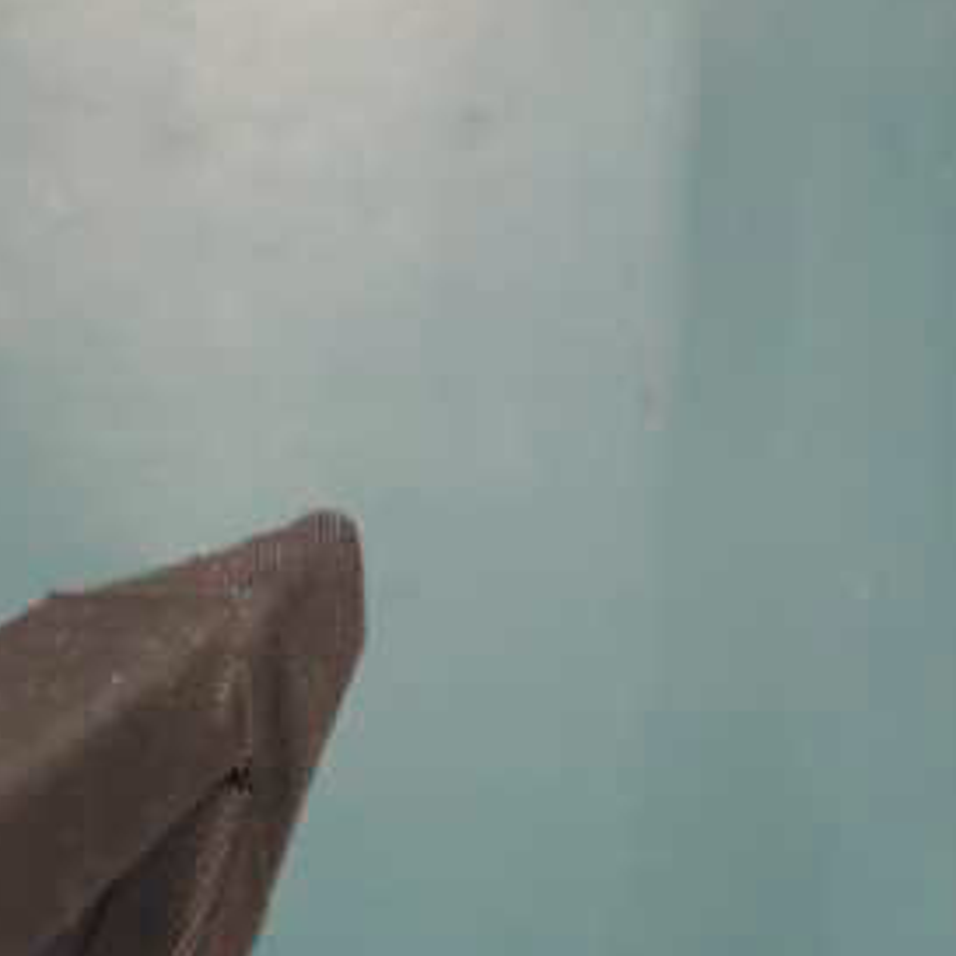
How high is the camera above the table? 255 millimetres.
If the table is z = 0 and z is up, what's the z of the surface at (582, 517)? 0 millimetres.
